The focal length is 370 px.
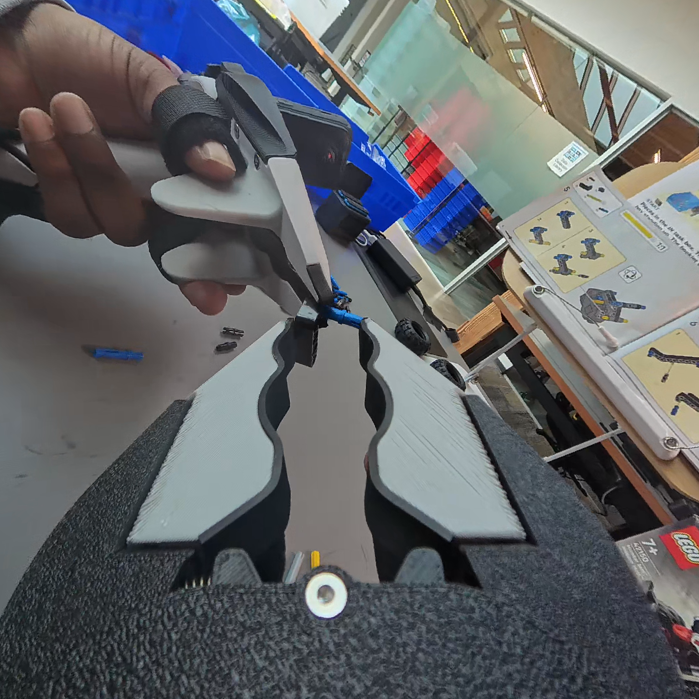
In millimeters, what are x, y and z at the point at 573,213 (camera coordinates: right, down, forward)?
(261, -158, 453)

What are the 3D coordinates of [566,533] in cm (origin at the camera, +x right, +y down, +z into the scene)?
(3.7, 3.2, 6.5)

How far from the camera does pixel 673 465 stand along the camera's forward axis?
366 mm

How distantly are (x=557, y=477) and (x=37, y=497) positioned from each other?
17.8cm

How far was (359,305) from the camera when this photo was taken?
1.587 feet

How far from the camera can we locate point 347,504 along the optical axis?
251 millimetres

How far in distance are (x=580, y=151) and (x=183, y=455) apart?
476.9cm

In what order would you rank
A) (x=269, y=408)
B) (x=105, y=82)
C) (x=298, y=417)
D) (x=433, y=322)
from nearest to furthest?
(x=269, y=408) → (x=105, y=82) → (x=298, y=417) → (x=433, y=322)

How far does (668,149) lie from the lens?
375.4cm

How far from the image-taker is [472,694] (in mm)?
43

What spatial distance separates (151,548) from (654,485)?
6.317 ft

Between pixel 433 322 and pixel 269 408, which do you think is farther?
pixel 433 322

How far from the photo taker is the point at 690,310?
0.395 m

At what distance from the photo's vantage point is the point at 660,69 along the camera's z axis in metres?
3.344

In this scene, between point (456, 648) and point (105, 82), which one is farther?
point (105, 82)

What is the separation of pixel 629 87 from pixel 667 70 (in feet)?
1.343

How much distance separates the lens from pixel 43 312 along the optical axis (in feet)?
0.599

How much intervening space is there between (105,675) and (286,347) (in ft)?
0.288

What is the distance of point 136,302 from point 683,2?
16.722 feet

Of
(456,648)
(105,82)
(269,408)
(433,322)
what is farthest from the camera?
(433,322)

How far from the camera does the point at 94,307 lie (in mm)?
205

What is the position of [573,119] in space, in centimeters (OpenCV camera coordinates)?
(224.7, -231.8, 392.7)
